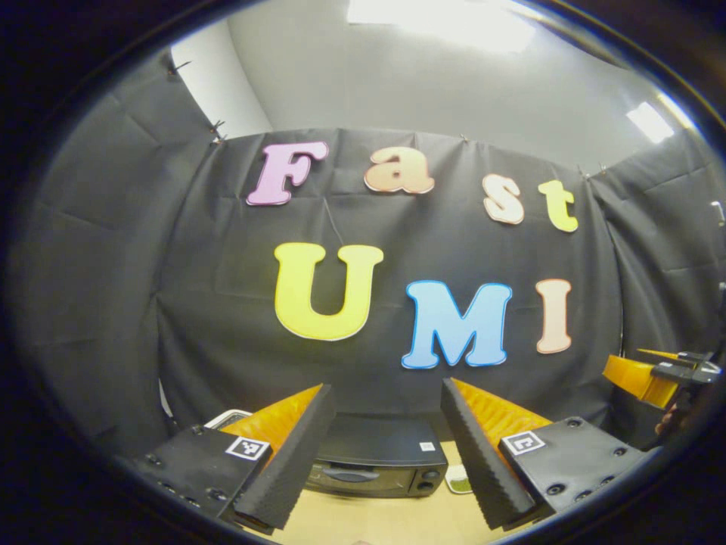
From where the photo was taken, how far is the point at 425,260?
758 mm

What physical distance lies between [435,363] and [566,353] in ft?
1.935

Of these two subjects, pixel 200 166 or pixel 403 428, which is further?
pixel 200 166

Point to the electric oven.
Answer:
(376, 461)

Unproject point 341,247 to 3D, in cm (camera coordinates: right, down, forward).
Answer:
(-7.1, -9.1, 78.2)

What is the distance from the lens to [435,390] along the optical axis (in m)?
0.676

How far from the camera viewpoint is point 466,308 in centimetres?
72.5

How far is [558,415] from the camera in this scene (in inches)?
19.74

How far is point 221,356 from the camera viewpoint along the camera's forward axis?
2.275 ft

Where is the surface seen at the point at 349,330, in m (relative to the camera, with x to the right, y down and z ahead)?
(-0.042, 0.199, 0.714)

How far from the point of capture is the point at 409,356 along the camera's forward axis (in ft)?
2.280

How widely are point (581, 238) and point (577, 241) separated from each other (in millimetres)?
34

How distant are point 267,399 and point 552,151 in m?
3.114

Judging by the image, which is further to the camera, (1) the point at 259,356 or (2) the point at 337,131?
(2) the point at 337,131

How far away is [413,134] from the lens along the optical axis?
0.889 m

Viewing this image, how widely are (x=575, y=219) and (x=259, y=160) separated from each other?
145.2 cm

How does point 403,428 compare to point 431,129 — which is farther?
point 431,129

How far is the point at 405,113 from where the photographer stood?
1771 millimetres
